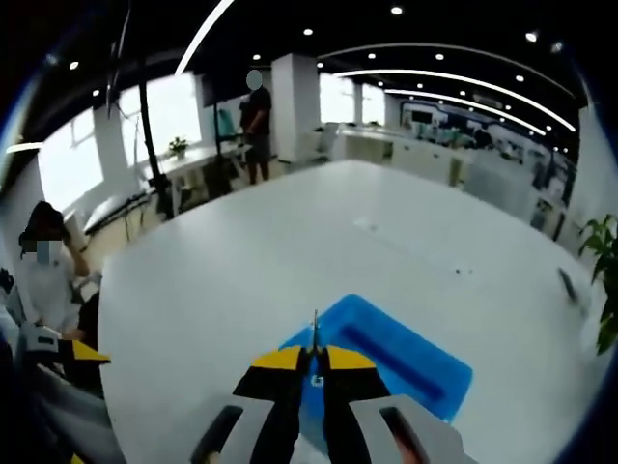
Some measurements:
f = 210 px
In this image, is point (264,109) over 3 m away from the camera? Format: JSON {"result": false}
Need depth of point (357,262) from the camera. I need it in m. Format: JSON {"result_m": 0.35}
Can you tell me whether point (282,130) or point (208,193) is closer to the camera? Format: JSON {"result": "point (208,193)"}
